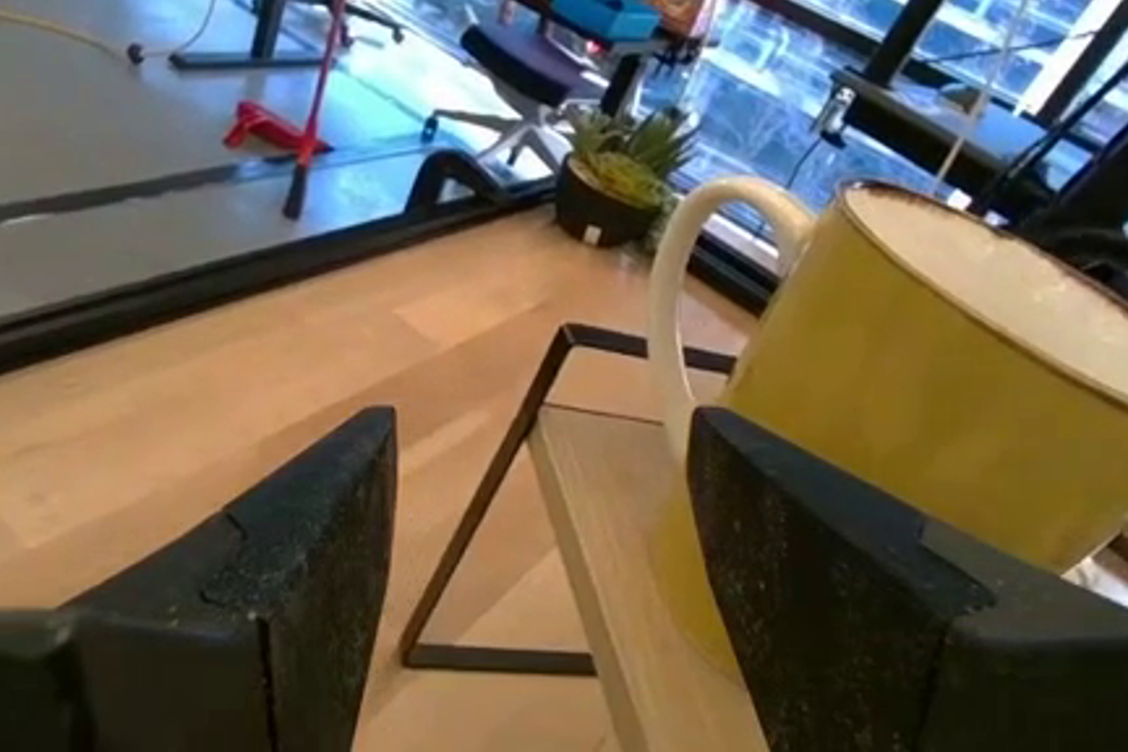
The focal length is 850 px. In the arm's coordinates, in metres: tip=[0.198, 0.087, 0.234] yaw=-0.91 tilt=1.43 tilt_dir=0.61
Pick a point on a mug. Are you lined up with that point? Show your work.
Mug: pixel (956, 369)
Spot straight below the gripper: below the image
Gap right in the image ≈ 0.077 m
Gap up in the image ≈ 0.037 m
Image right, in the arm's axes = (cos(yaw), sin(yaw)) = (cos(-0.91), sin(-0.91)) = (0.614, -0.790)
Image up, in the arm's axes = (-sin(yaw), cos(yaw)) = (0.790, 0.614)
Move = gap right × image right + gap up × image up = 0.077 × (0.614, -0.790) + 0.037 × (0.790, 0.614) = (0.077, -0.038) m
Target = tip + move = (0.198, 0.087) + (0.077, -0.038) = (0.275, 0.049) m
Distance to move = √(0.077² + (-0.038)²) = 0.086 m
Lined up (within 0.02 m)? 0.086 ≥ 0.02, so no
